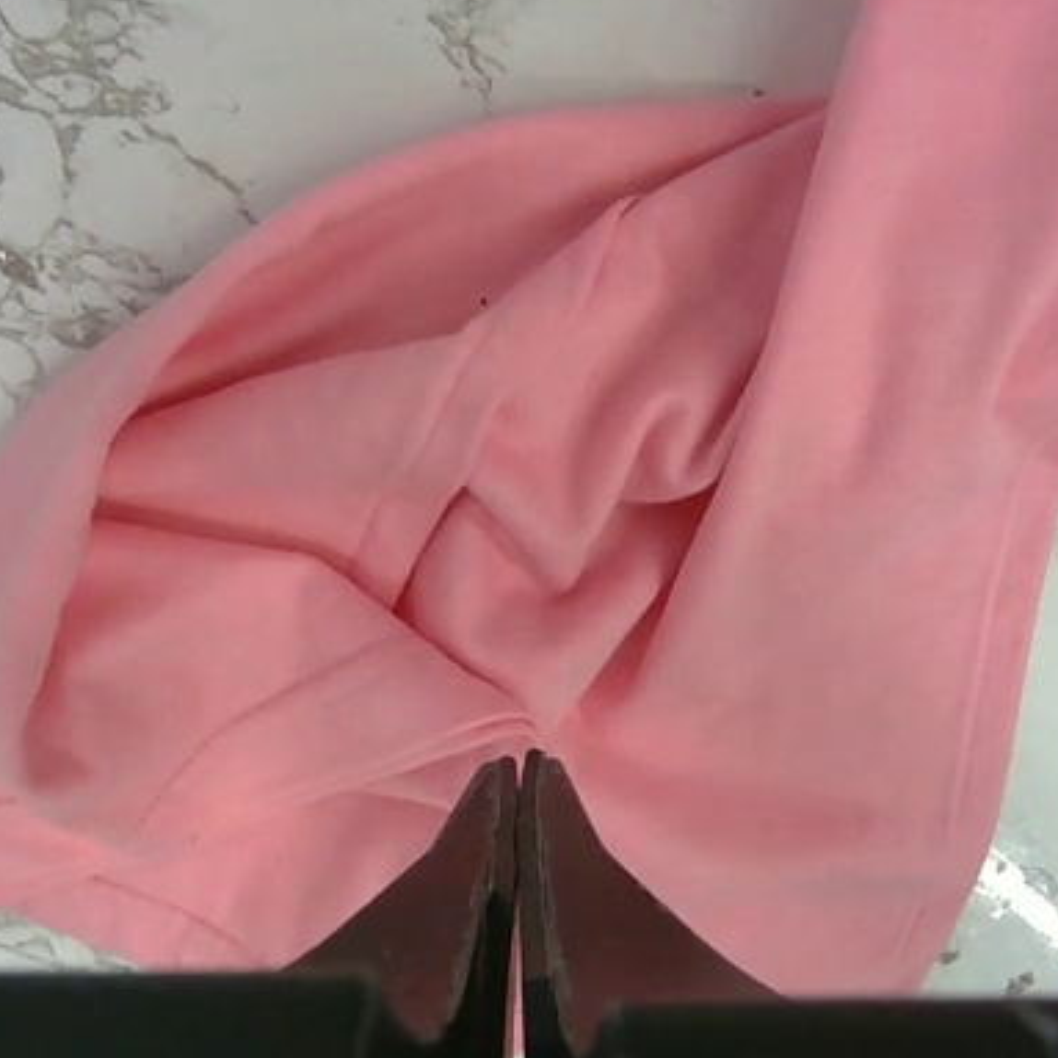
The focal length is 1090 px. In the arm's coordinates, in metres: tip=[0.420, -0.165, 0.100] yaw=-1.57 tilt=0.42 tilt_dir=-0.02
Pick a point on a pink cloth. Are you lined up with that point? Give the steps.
Pink cloth: at (639, 440)
Going straight down, the gripper lands at: (516, 579)
Gap right in the picture ≈ 0.023 m
Gap up in the picture ≈ 0.029 m
Picture right, in the arm's axes = (cos(yaw), sin(yaw)) = (cos(-1.57), sin(-1.57)) = (0.001, -1.000)
Picture up, in the arm's axes = (-sin(yaw), cos(yaw)) = (1.000, 0.001)
Move = gap right * picture right + gap up * picture up = 0.023 * (0.001, -1.000) + 0.029 * (1.000, 0.001) = (0.029, -0.023) m
Target = tip + move = (0.420, -0.165) + (0.029, -0.023) = (0.449, -0.188) m
Length of the move = sqrt(0.029^2 + (-0.023)^2) = 0.037 m
Lined up (within 0.02 m)? 0.037 >= 0.02, so no
